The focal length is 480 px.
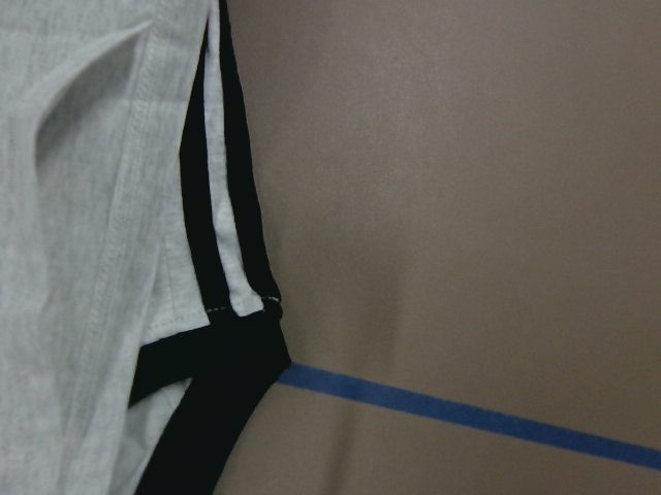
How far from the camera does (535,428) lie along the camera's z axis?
23.8 centimetres

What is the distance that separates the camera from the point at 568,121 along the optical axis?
0.878 ft

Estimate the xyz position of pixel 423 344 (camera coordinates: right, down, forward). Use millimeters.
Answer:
(44, 47, 227)

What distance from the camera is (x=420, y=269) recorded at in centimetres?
23.1

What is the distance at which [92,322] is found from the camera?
0.19 m

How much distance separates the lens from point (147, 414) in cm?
19.4

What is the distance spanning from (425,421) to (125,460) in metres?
0.13

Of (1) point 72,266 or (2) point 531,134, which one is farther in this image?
(2) point 531,134

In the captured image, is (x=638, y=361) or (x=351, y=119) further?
(x=638, y=361)

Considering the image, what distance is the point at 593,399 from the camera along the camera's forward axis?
0.25 m

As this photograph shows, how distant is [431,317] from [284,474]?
9.7cm

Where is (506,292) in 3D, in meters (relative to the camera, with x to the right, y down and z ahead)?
(0.089, 0.024, 0.243)

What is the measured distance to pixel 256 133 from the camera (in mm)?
220

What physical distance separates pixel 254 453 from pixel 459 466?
0.317 feet

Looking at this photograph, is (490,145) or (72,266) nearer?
(72,266)

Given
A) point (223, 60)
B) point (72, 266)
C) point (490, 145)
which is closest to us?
point (72, 266)

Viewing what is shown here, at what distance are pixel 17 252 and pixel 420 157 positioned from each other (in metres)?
0.18

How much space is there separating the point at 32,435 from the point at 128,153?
0.385 ft

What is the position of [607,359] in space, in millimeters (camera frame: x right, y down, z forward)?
(148, 61, 255)

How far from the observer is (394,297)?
22.6 cm

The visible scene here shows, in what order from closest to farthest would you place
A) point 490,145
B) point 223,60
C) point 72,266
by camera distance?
point 72,266, point 223,60, point 490,145

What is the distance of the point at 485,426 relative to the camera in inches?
9.10

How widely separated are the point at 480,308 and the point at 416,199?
0.208 feet
